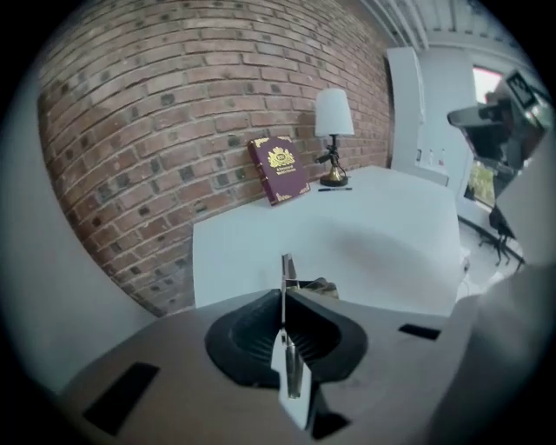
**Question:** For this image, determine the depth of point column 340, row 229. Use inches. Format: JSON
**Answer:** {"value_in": 11.9}

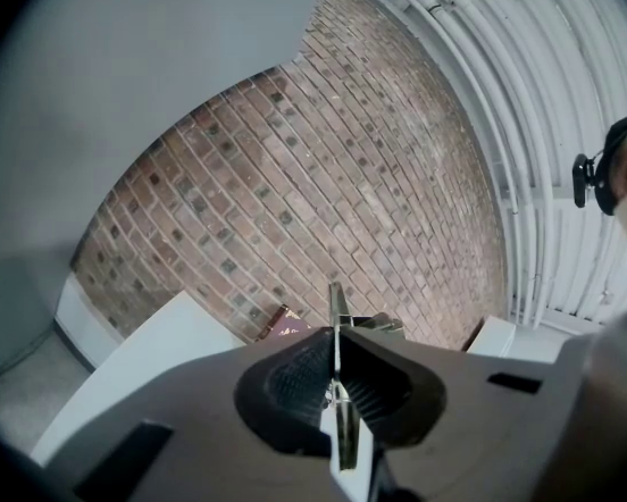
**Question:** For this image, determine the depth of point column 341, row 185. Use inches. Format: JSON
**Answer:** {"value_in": 22.2}

